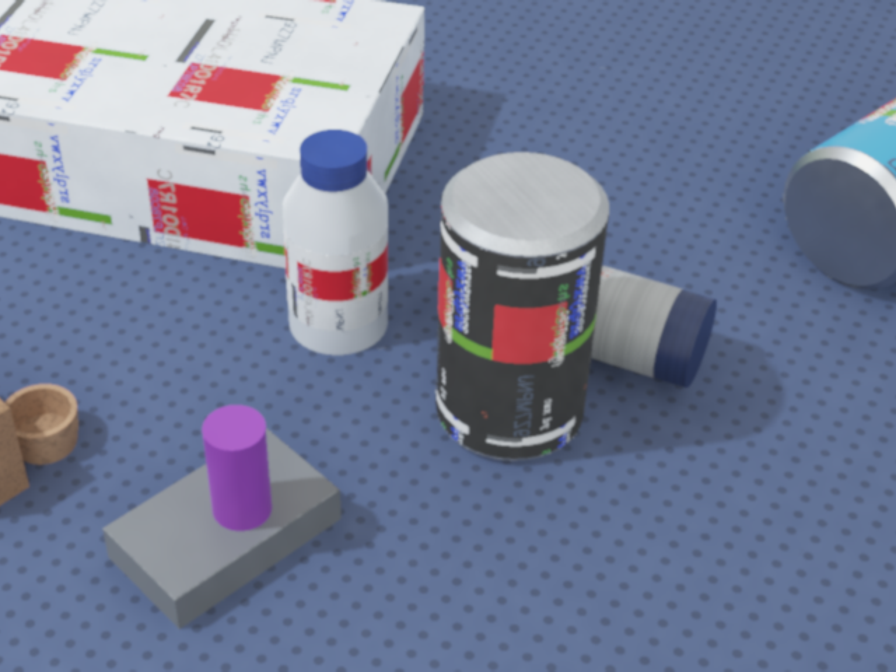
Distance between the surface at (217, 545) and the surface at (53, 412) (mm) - 121 millimeters
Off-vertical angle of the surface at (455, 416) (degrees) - 0°
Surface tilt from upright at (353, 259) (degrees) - 0°
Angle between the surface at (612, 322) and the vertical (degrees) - 35°
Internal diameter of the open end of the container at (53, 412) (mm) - 28 millimeters
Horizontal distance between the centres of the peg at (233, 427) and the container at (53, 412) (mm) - 109 millimeters
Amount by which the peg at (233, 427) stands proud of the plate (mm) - 47 millimeters
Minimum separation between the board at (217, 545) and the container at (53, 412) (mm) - 58 millimeters
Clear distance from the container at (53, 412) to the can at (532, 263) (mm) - 159 millimeters
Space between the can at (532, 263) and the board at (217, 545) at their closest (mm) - 64 millimeters
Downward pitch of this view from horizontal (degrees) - 42°
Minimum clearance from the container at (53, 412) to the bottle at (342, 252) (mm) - 112 millimeters
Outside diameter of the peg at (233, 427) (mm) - 25 millimeters
